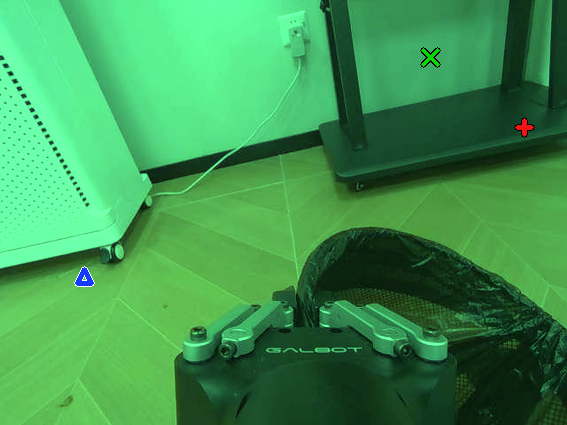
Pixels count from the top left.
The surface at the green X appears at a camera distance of one hundred fourteen centimetres.
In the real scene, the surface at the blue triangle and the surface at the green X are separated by one hundred twenty-two centimetres, point to point.
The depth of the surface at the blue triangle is eighty-seven centimetres.
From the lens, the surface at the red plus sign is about eighty-five centimetres away.
